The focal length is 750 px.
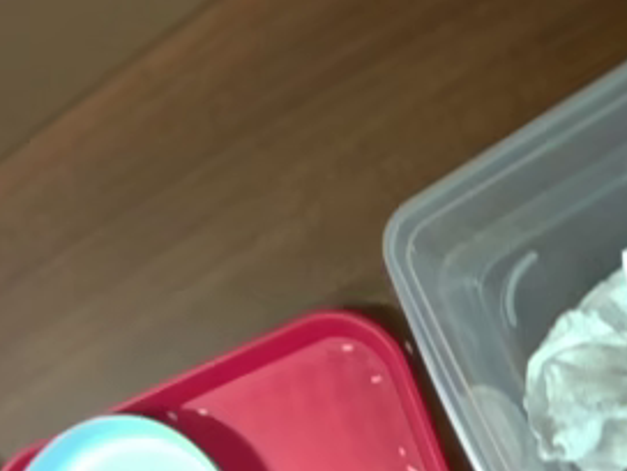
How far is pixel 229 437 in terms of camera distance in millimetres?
432

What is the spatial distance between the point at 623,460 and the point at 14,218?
43.3 centimetres

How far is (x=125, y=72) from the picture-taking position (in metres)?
0.534

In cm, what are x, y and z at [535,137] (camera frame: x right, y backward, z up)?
(8.8, -28.8, 3.8)

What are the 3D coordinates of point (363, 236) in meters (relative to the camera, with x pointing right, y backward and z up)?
(0.029, -0.425, -0.001)

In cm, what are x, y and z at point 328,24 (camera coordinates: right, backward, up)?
(1.1, -46.9, 13.0)

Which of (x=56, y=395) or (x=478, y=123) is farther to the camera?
(x=56, y=395)

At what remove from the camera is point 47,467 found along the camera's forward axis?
470 mm

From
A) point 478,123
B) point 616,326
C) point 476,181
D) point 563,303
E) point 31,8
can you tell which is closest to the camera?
point 476,181

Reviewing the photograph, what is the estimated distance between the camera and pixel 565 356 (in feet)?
1.090

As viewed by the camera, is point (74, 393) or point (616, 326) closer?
point (616, 326)

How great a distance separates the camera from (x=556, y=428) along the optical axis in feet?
1.122

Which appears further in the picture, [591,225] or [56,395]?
[56,395]

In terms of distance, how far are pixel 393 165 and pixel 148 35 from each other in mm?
201

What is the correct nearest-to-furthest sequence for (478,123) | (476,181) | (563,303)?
(476,181)
(563,303)
(478,123)

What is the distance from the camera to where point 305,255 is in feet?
1.444

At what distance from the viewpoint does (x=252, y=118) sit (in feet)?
1.572

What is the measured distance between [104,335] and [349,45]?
9.43 inches

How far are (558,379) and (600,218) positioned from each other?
8.6 cm

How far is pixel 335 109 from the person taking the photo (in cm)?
45.3

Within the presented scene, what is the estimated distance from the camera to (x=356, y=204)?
0.432m

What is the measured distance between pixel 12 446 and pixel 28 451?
2.7 cm

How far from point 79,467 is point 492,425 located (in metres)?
0.293
